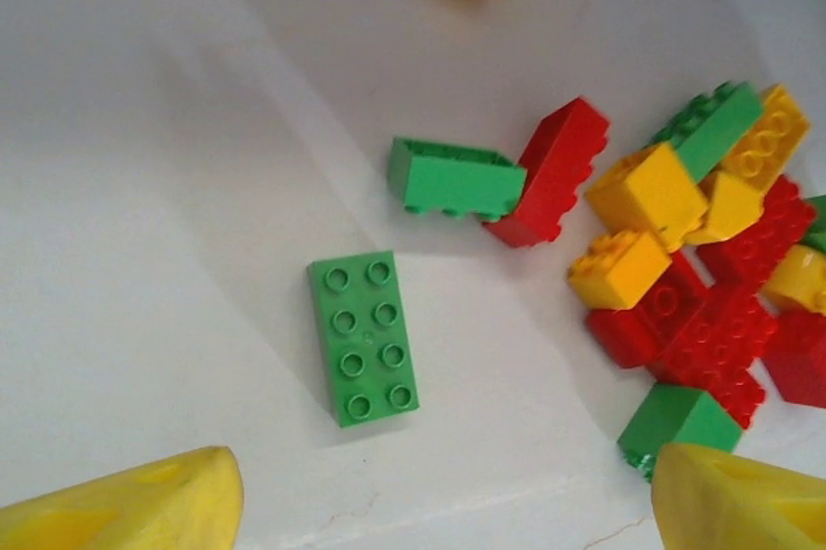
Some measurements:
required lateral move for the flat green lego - Left
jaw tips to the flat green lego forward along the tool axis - 102 millimeters
